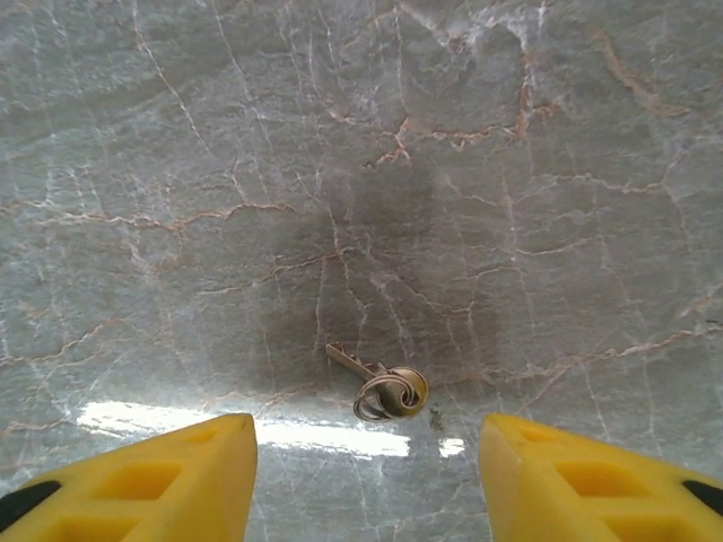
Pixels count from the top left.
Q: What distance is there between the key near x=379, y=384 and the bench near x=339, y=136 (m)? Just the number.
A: 0.066
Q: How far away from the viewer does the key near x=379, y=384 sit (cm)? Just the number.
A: 11.7
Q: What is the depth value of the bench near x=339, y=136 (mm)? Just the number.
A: 113
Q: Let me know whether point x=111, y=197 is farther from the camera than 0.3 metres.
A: No.
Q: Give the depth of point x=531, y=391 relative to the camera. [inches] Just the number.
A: 4.7
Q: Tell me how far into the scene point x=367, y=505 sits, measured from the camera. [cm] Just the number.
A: 12.5
